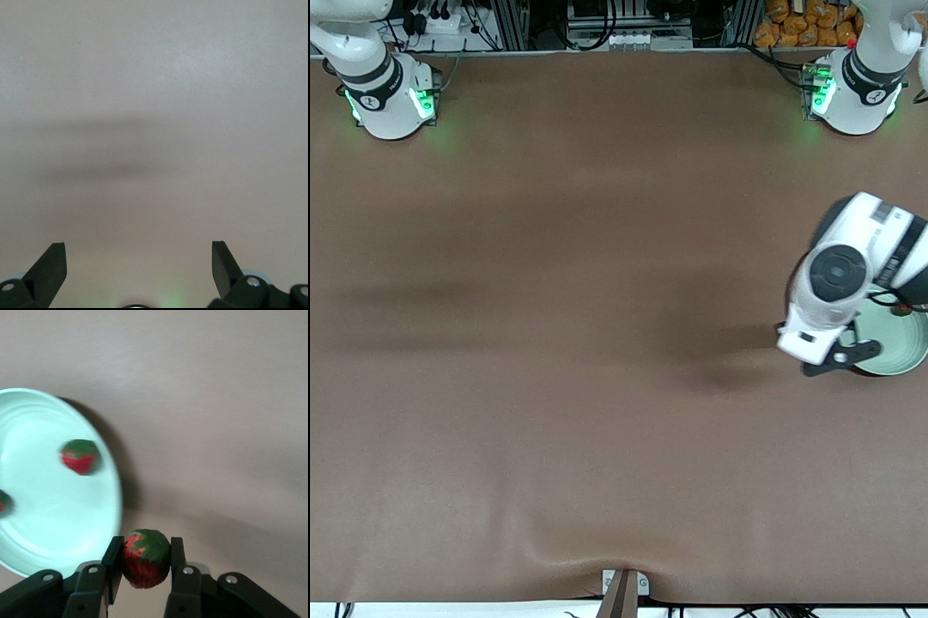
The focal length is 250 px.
quick q: the pale mint-green plate at (39, 509) under 60 centimetres from the cam? Answer yes or no.
Answer:
yes
In this image, is the point at (155, 569) over 25 centimetres away from the camera? Answer yes or no.
Answer:
no
Check which of the strawberry at (146, 568) and the point at (213, 336) is farther from the camera.
Answer:
the point at (213, 336)
Estimate the true distance between the strawberry at (146, 568) and the pale mint-green plate at (39, 509). Use centimeters. A rough figure will do.
Answer:
about 19 centimetres
How far does the camera sit from the point at (298, 574) (centimeters)? A rough figure will do.
Answer:
about 21 centimetres
